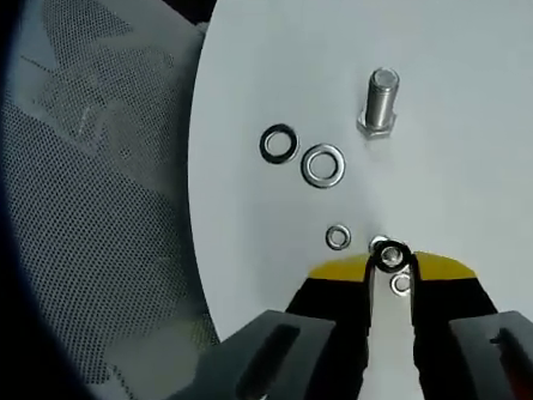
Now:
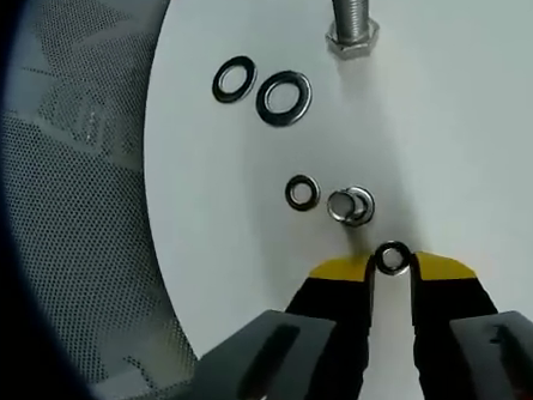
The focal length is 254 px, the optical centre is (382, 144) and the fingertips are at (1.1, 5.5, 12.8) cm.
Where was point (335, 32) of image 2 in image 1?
[364, 119]
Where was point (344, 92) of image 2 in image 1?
[370, 166]
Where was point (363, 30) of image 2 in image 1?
[386, 121]
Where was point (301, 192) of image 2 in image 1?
[337, 237]
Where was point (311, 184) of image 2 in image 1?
[344, 232]
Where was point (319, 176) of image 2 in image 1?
[350, 226]
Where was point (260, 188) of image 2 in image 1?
[304, 235]
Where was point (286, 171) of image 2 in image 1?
[325, 222]
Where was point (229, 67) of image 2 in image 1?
[273, 132]
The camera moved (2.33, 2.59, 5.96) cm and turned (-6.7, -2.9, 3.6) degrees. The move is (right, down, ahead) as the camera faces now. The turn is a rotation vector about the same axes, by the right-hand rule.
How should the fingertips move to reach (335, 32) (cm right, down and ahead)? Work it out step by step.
Same point in image 1: (364, 119)
Lens distortion: too large to triangulate
Depth ≈ 15.9 cm
Right of the camera ≈ -3.2 cm
Down from the camera ≈ -7.6 cm
Offset = (right, down, depth) − fingertips = (-3.2, -7.6, 15.9) − (1.1, 5.5, 12.8) = (-4.3, -13.1, 3.1) cm
Is that point where the fingertips would close? no
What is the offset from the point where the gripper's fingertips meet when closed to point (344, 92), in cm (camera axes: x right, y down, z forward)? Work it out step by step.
Same point in image 1: (370, 166)
Lens distortion: small
Without the rotation = (370, 166) rotated by (6.7, 2.9, -3.6) degrees = (383, 137)
Shift in y = 137 − 92 = 45 px
Pixels from centre = 137 − 144 = -7 px
Depth = (focal length × move down − pixels from centre × move ahead) / shift = (254 × 2.59 − (-7) × 5.96) / 45 = (657.86 − (-41.72)) / 45 = 699.58 / 45 = 15.5 cm
Right of the camera = (x − centre x) × depth / focal length = (344 − 382) × 15.5 / 254 = -2.3 cm
Down from the camera = (y − centre y) × depth / focal length = (92 − 144) × 15.5 / 254 = -3.2 cm
Offset = (right, down, depth) − fingertips = (-2.3, -3.2, 15.5) − (1.1, 5.5, 12.8) = (-3.4, -8.7, 2.7) cm
Is that point where the fingertips would close? no
